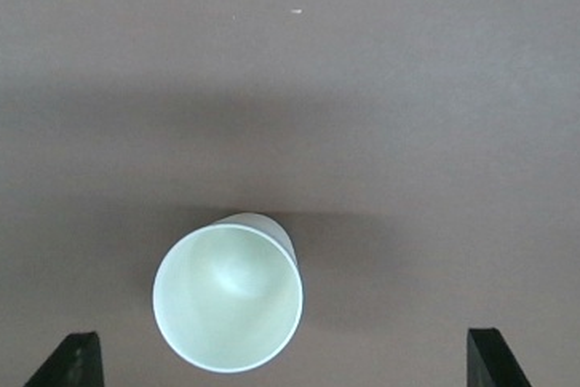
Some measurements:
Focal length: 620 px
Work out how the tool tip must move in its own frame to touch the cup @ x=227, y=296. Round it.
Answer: 5 cm left, 8 cm down and 21 cm forward
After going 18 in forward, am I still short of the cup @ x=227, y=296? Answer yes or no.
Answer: No
